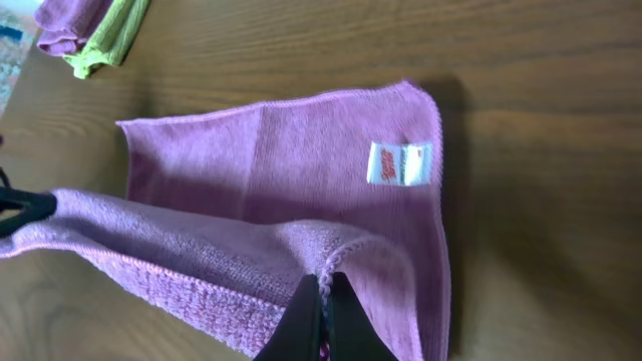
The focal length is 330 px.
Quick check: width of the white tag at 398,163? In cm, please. 2 cm.
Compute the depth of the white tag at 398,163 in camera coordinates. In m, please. 0.18 m.
